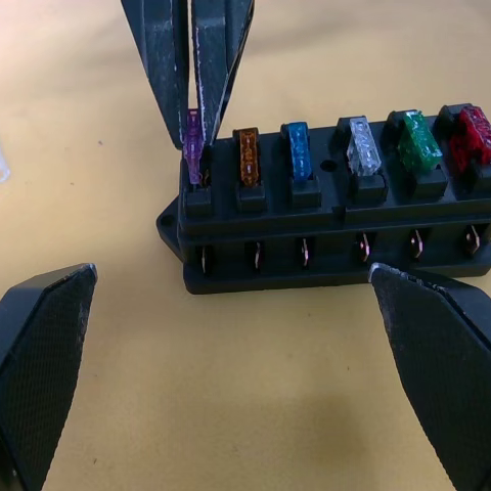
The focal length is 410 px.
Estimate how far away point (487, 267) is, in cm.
11.7
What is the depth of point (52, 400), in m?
0.07
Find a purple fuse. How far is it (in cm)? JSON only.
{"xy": [195, 144], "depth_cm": 10.7}
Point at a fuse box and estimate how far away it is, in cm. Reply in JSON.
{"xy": [343, 220], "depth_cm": 11.2}
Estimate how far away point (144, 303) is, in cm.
12.9
